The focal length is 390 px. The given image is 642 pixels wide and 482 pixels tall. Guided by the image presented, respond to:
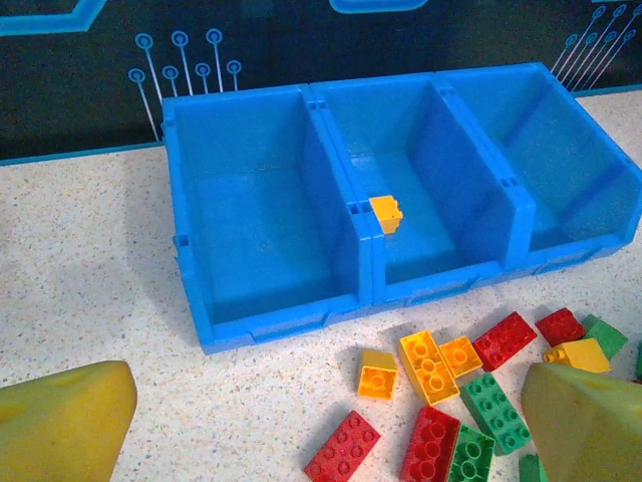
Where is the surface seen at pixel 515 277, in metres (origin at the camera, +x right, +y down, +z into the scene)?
(0.205, 0.039, 0.409)

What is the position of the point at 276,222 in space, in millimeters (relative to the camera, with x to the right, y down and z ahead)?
(-51, -21, 451)

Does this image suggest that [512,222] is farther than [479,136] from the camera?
No

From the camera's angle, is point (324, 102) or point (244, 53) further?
point (244, 53)

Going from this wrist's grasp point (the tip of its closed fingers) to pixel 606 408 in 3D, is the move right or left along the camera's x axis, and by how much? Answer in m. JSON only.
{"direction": "right", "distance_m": 0.048}

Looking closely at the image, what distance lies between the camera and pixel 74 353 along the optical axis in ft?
1.169

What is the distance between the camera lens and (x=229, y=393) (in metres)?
0.352

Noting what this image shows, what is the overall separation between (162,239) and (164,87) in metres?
0.185

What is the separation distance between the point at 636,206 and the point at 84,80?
1.985ft

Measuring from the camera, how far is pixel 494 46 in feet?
1.801

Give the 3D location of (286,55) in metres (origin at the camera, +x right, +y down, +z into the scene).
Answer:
(-0.042, -0.225, 0.473)

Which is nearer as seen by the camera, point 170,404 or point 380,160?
point 170,404

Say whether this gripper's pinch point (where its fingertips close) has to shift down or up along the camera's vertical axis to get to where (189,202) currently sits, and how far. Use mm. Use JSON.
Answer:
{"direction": "up", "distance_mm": 68}

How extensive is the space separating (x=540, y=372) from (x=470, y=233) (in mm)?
363

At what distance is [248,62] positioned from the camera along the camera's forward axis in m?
0.467

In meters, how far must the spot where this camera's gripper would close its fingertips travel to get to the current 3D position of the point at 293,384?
0.287

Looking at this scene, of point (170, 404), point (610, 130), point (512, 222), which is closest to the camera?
point (170, 404)

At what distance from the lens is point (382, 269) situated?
33.7 centimetres

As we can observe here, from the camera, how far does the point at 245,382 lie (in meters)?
0.358

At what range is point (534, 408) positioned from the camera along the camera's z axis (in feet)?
0.288

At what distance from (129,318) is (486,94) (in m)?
0.484

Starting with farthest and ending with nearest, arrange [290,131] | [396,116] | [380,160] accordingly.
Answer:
[380,160]
[396,116]
[290,131]

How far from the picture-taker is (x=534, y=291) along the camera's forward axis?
1.440 ft

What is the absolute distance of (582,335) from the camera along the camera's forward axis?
0.397 m

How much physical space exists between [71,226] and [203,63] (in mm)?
236

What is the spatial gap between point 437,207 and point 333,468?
1.011 feet

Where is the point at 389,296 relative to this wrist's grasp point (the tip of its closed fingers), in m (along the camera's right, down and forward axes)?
(0.061, 0.017, 0.263)
